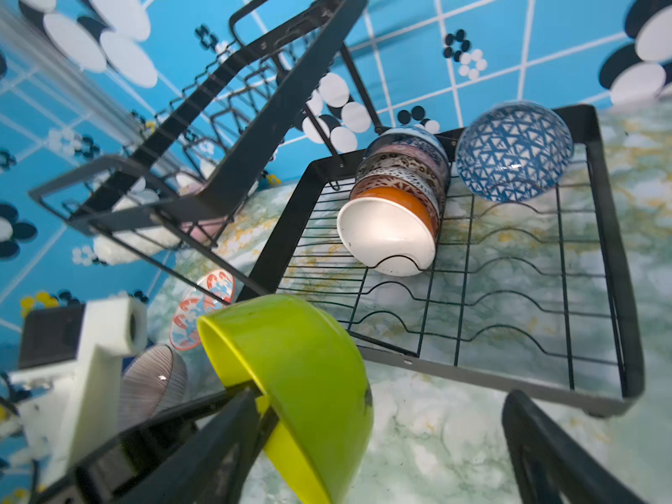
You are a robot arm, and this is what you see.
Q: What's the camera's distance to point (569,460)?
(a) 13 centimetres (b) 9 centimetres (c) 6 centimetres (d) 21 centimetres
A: c
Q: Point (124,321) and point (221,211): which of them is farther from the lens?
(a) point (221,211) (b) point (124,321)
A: b
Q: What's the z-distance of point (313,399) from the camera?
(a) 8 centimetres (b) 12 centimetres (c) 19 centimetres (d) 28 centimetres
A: b
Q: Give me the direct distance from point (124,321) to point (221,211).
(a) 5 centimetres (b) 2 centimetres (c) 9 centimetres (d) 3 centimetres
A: c
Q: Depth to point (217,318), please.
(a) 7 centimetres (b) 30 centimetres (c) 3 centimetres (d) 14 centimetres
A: d
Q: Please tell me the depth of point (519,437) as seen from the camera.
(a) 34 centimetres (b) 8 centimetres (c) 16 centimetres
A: b
